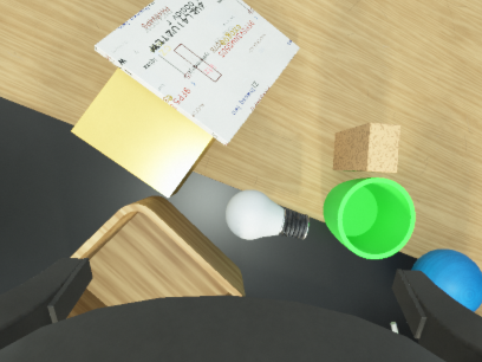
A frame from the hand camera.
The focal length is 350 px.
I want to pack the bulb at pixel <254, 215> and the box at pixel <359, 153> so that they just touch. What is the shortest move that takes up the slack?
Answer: 2 in
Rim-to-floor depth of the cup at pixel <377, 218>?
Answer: 2 in
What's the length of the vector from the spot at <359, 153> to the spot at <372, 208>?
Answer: 4 in
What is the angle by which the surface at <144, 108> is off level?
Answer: 0 degrees
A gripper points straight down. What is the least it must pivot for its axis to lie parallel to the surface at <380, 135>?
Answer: 90 degrees
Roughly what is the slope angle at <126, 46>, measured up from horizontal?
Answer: 29 degrees
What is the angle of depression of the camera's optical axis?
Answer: 87 degrees
